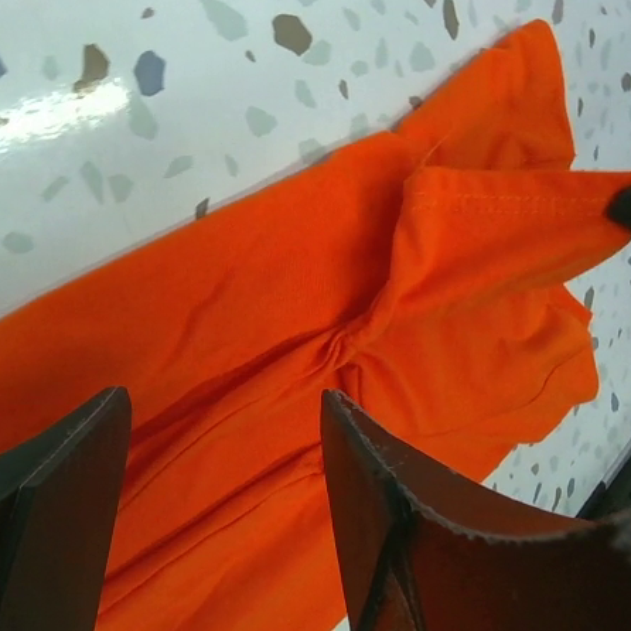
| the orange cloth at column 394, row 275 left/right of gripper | right |
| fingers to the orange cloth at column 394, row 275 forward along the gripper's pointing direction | 9 cm |
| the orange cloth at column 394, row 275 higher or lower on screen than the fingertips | higher |
